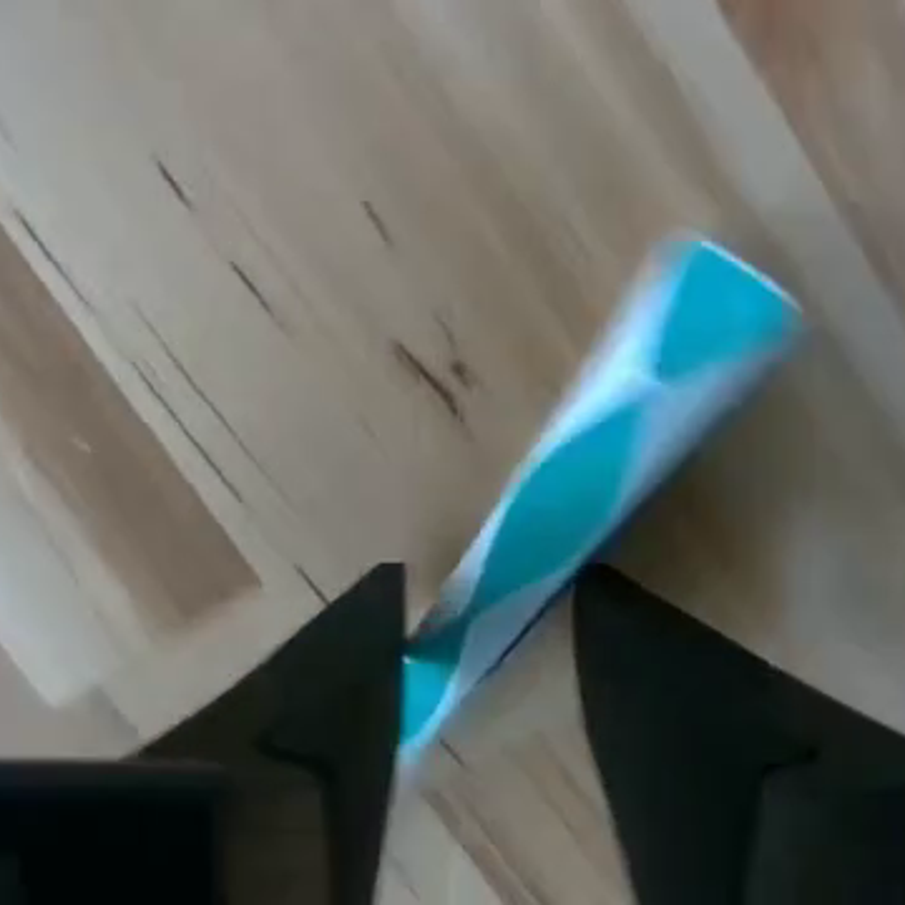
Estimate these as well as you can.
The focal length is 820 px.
> Exercise: find the lateral displacement from the fingertips to the teal-and-white patterned handle at (707, 318). Use mm. Answer in JSON. Use signs: + is right.
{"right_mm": 18}
> Depth to the teal-and-white patterned handle at (707, 318), please. Use mm. Answer in JSON.
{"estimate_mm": 80}
